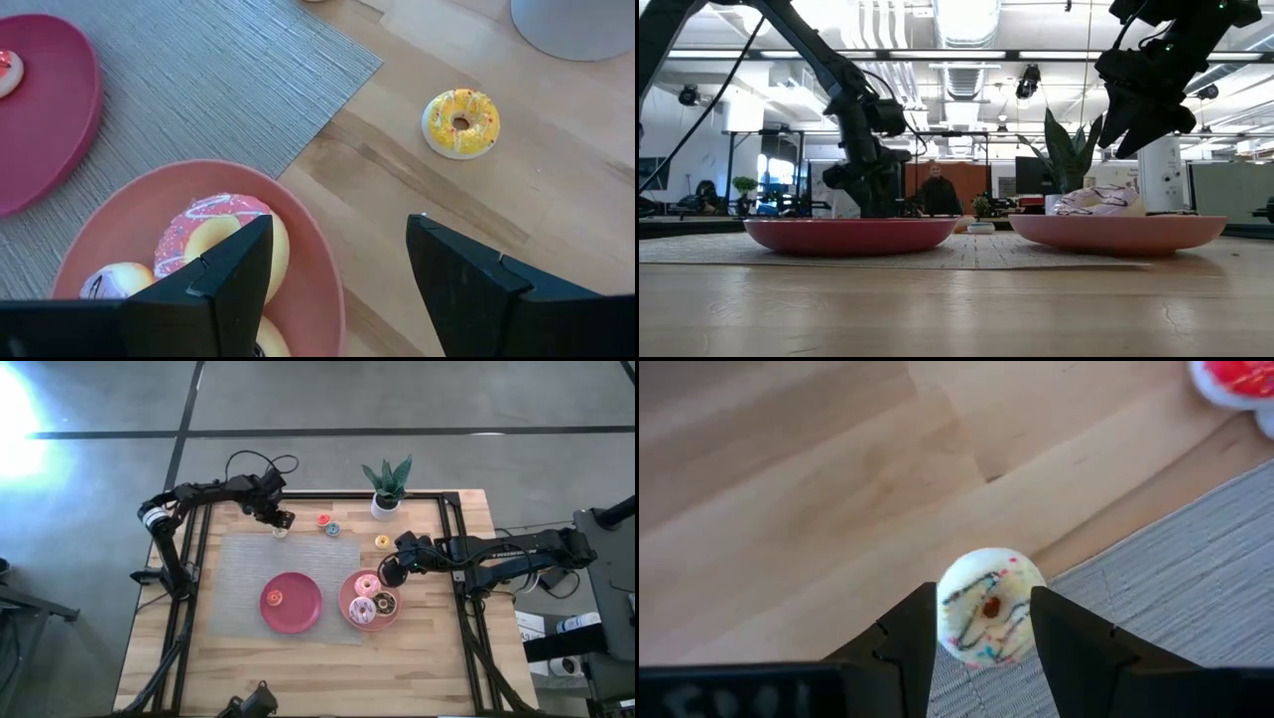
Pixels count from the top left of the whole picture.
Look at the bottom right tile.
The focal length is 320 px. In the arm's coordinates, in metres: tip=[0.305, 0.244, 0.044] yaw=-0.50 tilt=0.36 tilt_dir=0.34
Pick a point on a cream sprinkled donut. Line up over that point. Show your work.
Cream sprinkled donut: at (988, 607)
Where the gripper would land: (978, 590)
Gap right in the image ≈ 0.004 m
Gap up in the image ≈ -0.007 m
Image right, in the arm's axes = (cos(yaw), sin(yaw)) = (cos(-0.50), sin(-0.50)) = (0.878, -0.479)
Image up, in the arm's axes = (-sin(yaw), cos(yaw)) = (0.479, 0.878)
Move = gap right * image right + gap up * image up = 0.004 * (0.878, -0.479) + (-0.007) * (0.479, 0.878) = (0.000, -0.008) m
New position = tip + move = (0.305, 0.244) + (0.000, -0.008) = (0.305, 0.236) m
Distance to move = sqrt(0.000^2 + (-0.008)^2) = 0.008 m
Already lined up (within 0.02 m)? 0.008 < 0.02, so yes
